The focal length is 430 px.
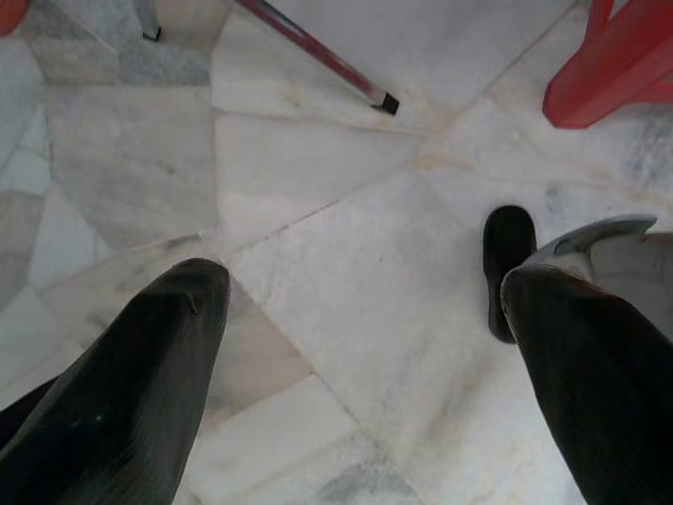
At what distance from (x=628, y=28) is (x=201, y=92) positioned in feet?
1.900

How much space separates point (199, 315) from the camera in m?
0.078

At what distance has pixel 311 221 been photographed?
2.177ft

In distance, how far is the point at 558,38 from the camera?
1.934 feet

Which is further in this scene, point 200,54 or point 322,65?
point 200,54

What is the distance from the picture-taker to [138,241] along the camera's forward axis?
2.373 ft

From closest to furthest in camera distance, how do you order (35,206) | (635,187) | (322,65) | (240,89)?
(322,65) → (635,187) → (240,89) → (35,206)

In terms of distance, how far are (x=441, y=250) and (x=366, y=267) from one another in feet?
0.376

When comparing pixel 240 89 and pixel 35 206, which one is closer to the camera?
pixel 240 89

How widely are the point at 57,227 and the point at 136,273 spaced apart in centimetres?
17.7

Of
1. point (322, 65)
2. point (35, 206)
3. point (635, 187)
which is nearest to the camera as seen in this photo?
point (322, 65)

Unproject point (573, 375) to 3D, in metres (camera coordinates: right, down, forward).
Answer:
(0.040, 0.021, 0.072)

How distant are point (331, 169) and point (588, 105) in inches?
13.74

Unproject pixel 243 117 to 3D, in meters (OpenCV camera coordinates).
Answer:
(-0.155, -0.216, 0.677)

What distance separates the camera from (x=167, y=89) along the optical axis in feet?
2.299

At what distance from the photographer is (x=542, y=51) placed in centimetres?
59.4

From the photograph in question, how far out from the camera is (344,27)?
2.096 ft

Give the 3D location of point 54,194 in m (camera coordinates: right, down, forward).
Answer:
(-0.511, -0.104, 0.753)

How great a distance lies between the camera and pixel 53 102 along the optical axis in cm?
74.5

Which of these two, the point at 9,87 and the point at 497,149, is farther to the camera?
the point at 9,87

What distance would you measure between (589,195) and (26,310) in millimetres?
968

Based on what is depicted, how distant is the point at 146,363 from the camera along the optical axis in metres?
0.062

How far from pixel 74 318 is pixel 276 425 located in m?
0.414
